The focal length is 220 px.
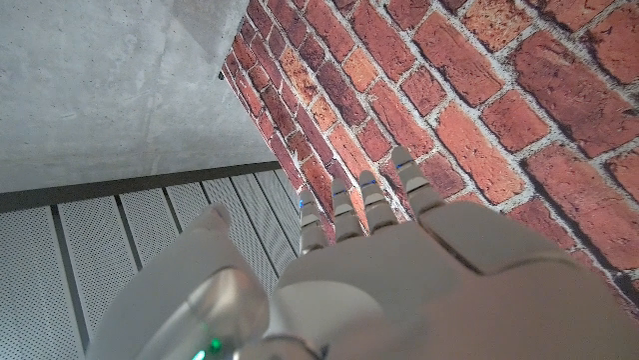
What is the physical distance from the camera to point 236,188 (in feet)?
4.800

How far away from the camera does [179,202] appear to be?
1.262 m

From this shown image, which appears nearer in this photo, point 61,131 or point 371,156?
point 371,156

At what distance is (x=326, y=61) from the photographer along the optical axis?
581 mm

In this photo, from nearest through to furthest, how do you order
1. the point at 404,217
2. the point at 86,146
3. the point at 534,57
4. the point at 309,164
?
the point at 534,57 < the point at 404,217 < the point at 309,164 < the point at 86,146

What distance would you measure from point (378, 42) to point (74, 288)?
1.347 meters

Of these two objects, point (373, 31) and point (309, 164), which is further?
point (309, 164)

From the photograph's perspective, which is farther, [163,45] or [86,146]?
[86,146]

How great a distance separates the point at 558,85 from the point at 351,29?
39.2 cm

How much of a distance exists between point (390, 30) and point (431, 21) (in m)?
0.079

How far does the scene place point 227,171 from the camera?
1.502 metres

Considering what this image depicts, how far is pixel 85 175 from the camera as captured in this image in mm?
996

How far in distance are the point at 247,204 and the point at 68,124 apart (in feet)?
2.777

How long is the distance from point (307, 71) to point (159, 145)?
875 mm

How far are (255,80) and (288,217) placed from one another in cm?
94.8

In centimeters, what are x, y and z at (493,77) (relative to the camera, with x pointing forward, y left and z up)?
(37.4, -30.2, 16.8)

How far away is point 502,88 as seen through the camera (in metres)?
0.369

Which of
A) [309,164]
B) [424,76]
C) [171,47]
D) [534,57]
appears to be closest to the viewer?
[534,57]

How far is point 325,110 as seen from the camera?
60.5 centimetres

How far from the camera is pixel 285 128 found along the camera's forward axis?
2.319 feet

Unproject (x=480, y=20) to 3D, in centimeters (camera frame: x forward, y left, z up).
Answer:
(37.4, -28.0, 25.6)

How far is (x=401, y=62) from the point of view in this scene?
0.464 m

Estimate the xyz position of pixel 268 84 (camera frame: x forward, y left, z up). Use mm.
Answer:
(738, 153, 310)
